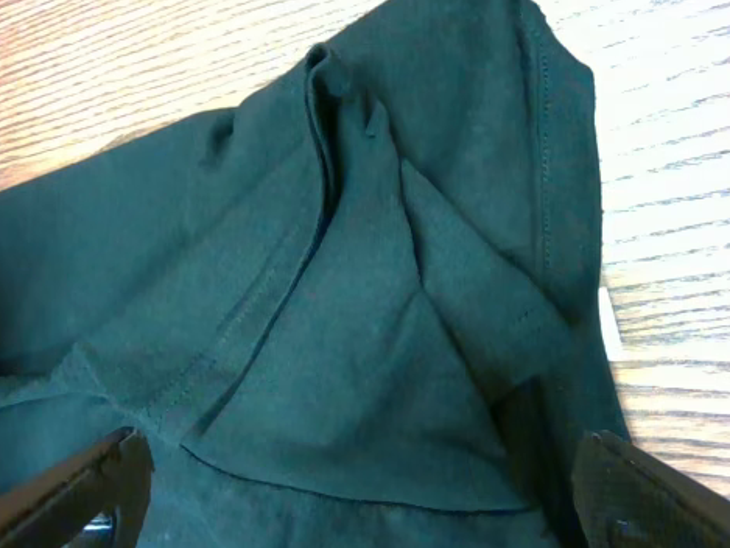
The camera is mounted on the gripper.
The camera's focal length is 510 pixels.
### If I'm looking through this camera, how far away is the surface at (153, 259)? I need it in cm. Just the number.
22.1

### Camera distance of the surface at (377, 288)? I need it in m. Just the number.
0.174

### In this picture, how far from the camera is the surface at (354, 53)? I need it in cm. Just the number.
18.7

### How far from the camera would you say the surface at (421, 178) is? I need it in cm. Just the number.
17.7

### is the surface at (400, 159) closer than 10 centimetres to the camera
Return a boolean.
false

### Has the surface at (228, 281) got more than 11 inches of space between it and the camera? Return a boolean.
false

